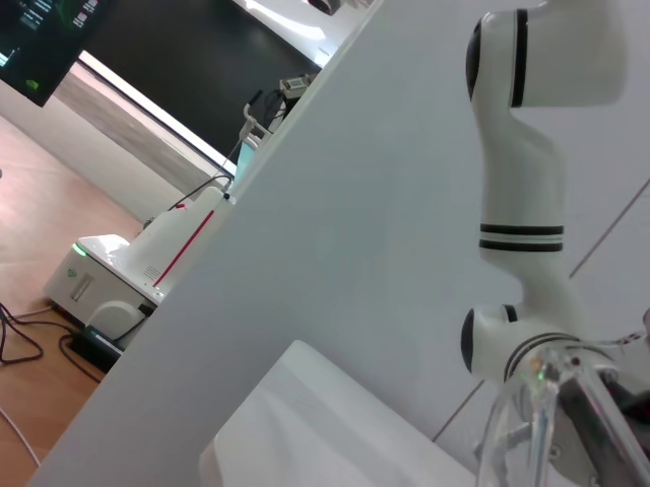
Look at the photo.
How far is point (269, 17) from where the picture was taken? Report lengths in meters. 4.087 meters.
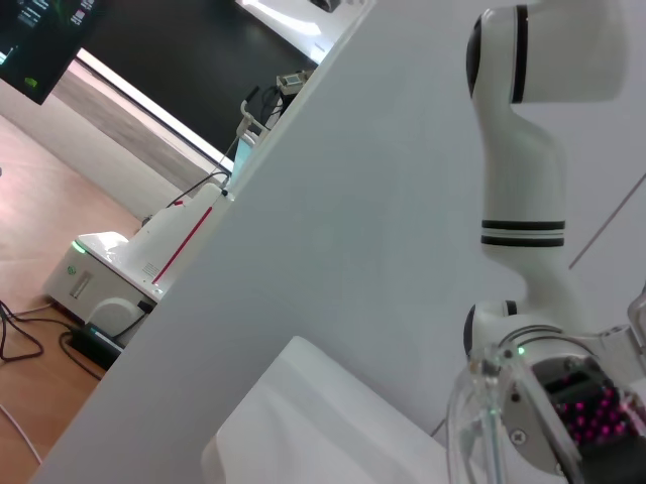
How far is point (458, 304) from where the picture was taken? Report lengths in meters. 0.743 meters.
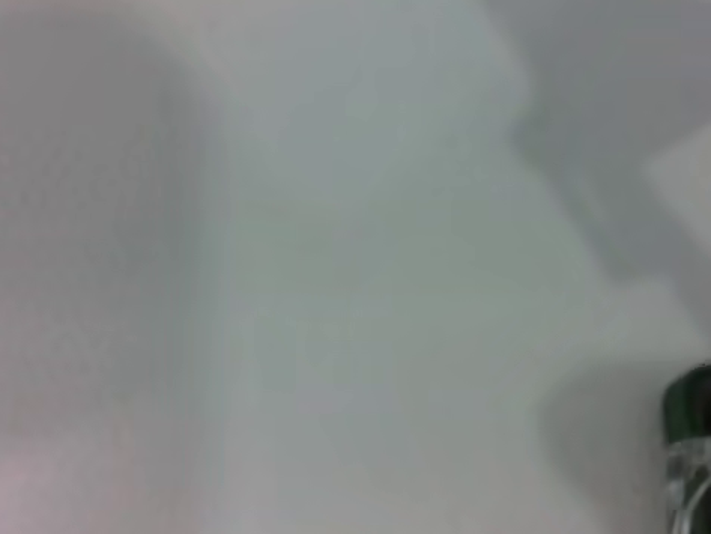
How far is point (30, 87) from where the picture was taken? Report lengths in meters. 0.246 meters.
